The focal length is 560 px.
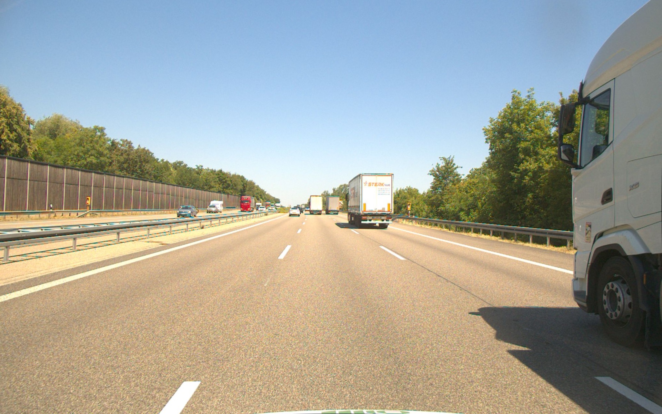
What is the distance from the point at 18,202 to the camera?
171 ft

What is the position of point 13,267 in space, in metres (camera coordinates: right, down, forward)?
(-7.40, 1.40, 12.77)

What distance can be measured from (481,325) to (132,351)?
4339mm

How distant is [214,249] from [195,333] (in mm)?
13181

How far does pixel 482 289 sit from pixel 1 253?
44.9 ft

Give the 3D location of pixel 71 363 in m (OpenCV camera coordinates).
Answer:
(-2.57, 1.48, 5.41)

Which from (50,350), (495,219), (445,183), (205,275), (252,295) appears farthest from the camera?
(445,183)

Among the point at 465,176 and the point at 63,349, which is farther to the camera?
the point at 465,176

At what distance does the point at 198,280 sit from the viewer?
1147 cm

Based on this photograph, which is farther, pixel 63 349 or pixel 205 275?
pixel 205 275

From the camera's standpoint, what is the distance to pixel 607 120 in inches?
249

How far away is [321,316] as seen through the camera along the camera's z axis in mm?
7931

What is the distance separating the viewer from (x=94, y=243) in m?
21.0

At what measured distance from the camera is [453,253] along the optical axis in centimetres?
1924

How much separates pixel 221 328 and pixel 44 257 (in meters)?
10.8

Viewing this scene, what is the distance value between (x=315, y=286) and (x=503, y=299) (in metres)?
3.53

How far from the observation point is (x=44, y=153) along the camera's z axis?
60.4 m

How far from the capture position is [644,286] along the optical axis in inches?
239

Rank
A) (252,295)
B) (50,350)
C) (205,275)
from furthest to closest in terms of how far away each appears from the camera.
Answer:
(205,275) → (252,295) → (50,350)

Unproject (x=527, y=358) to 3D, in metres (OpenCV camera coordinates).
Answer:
(1.97, 1.52, 5.76)

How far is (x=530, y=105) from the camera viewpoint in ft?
121

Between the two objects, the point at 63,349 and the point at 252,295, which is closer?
the point at 63,349

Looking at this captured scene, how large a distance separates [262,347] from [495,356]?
8.16 ft
